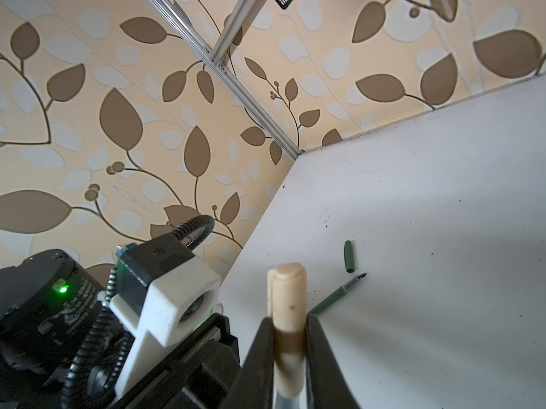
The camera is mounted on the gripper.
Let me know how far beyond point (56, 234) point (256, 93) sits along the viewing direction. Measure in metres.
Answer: 0.203
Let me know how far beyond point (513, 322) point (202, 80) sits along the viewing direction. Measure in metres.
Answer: 0.564
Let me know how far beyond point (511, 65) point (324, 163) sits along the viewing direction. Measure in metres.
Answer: 0.322
